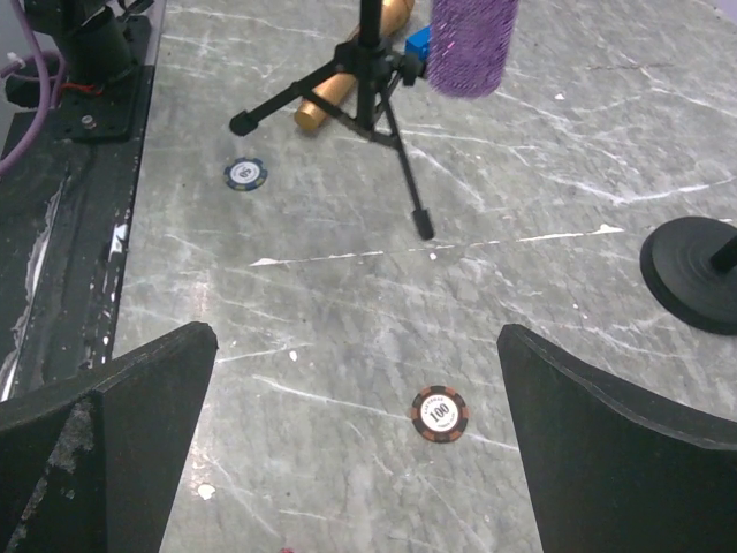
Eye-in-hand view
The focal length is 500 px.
Is the poker chip at [438, 413] in excess of 90 cm from the lens?
no
What's the camera's distance to the round-base stand at [714, 274]?
40.0 cm
How far is point [62, 292] from where the picture was taken?
39.5 cm
Give me the depth of point [205, 53].
56.0 cm
